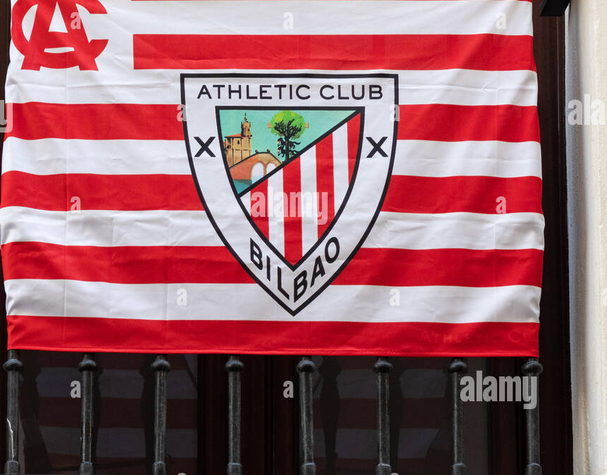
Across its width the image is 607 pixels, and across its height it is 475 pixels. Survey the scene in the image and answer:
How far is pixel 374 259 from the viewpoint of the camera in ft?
14.4

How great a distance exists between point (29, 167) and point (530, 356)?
1981 millimetres

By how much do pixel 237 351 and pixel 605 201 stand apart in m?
1.47

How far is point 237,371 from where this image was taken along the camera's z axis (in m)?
4.37

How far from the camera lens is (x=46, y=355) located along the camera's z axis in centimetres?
477

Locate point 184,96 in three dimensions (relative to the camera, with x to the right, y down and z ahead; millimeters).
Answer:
(-452, -532, 4484)

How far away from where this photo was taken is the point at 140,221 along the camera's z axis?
4388 millimetres

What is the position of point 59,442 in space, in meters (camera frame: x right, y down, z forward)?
(-0.97, 0.81, 4.69)

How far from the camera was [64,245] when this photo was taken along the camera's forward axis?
4361 millimetres

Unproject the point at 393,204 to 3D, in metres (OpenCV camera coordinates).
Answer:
(0.33, -0.12, 4.41)

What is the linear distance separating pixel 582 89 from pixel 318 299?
1335mm

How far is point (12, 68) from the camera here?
4500mm

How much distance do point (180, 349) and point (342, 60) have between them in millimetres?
1250

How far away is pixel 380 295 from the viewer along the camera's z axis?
172 inches

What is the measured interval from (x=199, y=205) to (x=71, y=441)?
111 cm

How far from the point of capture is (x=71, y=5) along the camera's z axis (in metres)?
4.56

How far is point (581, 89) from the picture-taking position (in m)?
4.64

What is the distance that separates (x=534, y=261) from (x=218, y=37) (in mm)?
1464
